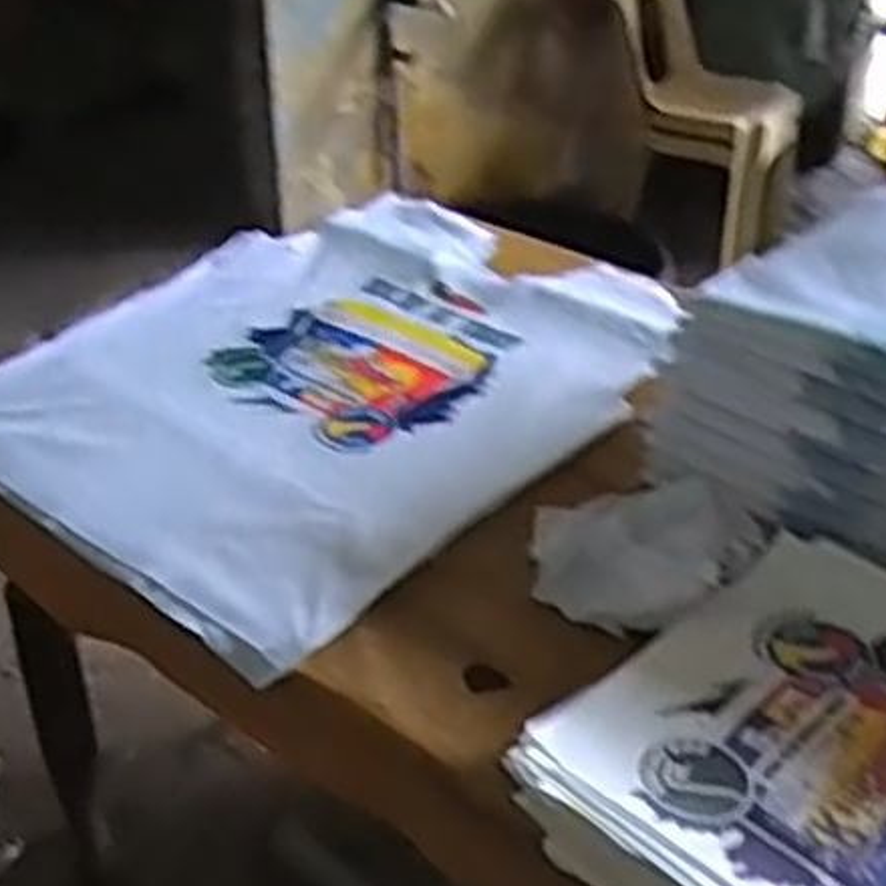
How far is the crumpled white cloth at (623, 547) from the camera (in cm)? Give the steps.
Opposite edges: (532, 587), (740, 543)
True size ~ 17.2 cm
Size in the image = sqrt((740 - 532)**2 + (587 - 543)**2) = 213 px
Focal length ~ 1340 px
Depth = focal length * true size / size in the image = 1340 * 17.2 / 213 = 108.2 cm
